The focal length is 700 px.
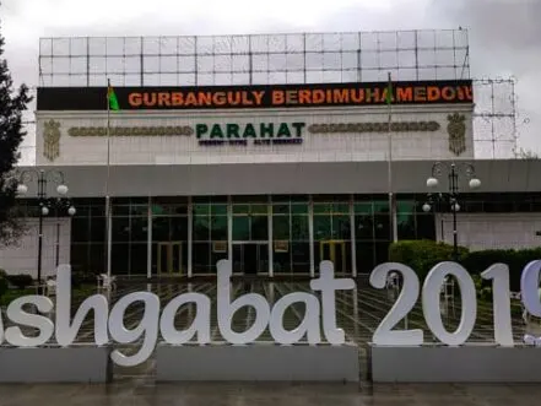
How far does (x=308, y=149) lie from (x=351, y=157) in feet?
11.2

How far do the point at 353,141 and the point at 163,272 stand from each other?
708 inches

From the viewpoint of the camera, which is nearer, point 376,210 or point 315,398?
point 315,398

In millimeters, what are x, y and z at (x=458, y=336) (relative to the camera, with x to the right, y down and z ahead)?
(3094, 2209, 11810)

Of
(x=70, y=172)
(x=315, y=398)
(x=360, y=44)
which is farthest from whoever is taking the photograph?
(x=360, y=44)

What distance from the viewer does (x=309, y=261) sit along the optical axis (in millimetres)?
52050

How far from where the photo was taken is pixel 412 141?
5509cm

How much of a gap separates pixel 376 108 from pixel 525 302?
44.7m

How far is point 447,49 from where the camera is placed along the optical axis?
58.8 metres

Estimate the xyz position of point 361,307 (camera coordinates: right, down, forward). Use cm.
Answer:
(347, 401, 2719)

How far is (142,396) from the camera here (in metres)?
10.3

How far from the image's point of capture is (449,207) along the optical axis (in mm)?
51994

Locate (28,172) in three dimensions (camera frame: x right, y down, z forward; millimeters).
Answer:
(-17319, -2196, 48836)

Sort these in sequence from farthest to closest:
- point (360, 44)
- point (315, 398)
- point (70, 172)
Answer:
1. point (360, 44)
2. point (70, 172)
3. point (315, 398)

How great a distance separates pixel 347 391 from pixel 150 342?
11.1 feet

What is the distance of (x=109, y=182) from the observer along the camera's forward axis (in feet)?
164

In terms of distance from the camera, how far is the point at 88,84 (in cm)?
5785

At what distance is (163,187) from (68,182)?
694 cm

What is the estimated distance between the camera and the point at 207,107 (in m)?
55.0

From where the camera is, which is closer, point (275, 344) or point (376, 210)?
point (275, 344)

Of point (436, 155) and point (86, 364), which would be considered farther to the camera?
point (436, 155)

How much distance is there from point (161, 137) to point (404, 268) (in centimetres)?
4523

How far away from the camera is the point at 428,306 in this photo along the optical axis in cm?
1149
